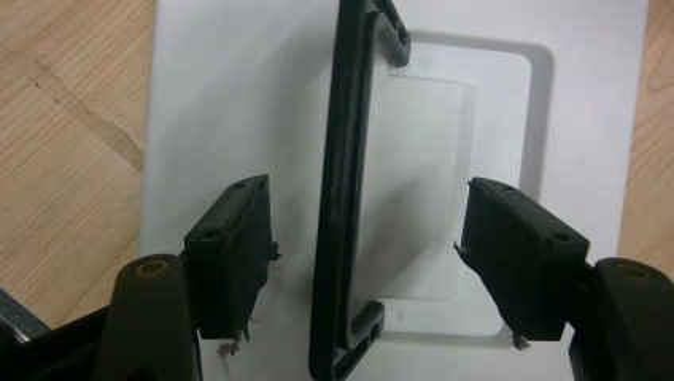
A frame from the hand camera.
Q: Does the camera see the black handle at column 350, row 191 at a greater distance than the spot at pixel column 670, row 184?
A: No
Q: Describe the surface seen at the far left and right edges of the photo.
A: It is a light brown surface with a wood grain.
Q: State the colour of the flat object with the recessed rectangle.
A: The flat object is white.
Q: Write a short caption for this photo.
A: A gripper's two open fingers are on either side of a long, handle-like bar.
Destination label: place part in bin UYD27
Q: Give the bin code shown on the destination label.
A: The bin code is UYD27.
